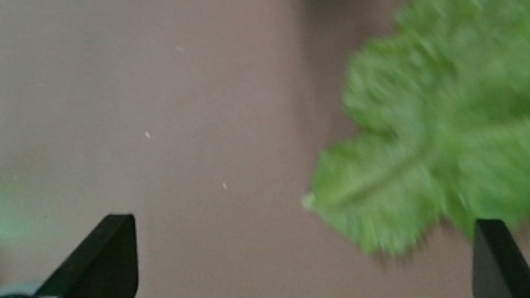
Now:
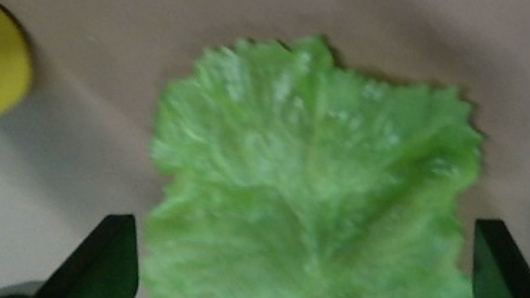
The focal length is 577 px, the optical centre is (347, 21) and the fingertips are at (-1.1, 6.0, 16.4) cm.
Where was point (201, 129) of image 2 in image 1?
[445, 7]
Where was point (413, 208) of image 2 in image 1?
out of view
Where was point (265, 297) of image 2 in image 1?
[408, 115]
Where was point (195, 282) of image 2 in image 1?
[377, 81]
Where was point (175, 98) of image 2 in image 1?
out of view
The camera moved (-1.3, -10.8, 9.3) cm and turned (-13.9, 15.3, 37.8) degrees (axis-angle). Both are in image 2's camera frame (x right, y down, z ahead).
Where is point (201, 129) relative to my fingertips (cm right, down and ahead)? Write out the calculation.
In image 1: (445, 7)
Lens distortion: small
With the camera's turn undone = (445, 7) rotated by (13.9, -15.3, -37.8) degrees = (224, -137)
Disparity in y = -137 - 129 = -266 px
Pixels from centre = -137 - 21 = -158 px
Depth = (focal length * move down - pixels from centre * move ahead) / disparity = (577 * (-10.8) - (-158) * 9.3) / (-266) = (-6231.6 - (-1469.4)) / (-266) = -4762.2 / (-266) = 17.9 cm
Right of the camera = (x - centre x) * depth / focal length = (201 - 347) * 17.9 / 577 = -4.5 cm
Down from the camera = (y - centre y) * depth / focal length = (129 - 21) * 17.9 / 577 = 3.4 cm
Offset = (right, down, depth) - fingertips = (-4.5, 3.4, 17.9) - (-1.1, 6.0, 16.4) = (-3.4, -2.6, 1.5) cm
Is that point where the fingertips would close? no
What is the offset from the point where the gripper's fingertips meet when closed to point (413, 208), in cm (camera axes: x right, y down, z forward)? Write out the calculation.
In image 1: out of view, so can't triangulate
Depth ≈ 16.6 cm
Right of the camera = (x - centre x) * depth / focal length = (413 - 347) * 16.6 / 577 = 1.9 cm
Down from the camera = (y - centre y) * depth / focal length = (208 - 21) * 16.6 / 577 = 5.4 cm
Offset = (right, down, depth) - fingertips = (1.9, 5.4, 16.6) - (-1.1, 6.0, 16.4) = (3.0, -0.6, 0.2) cm
Is that point where the fingertips would close? maybe
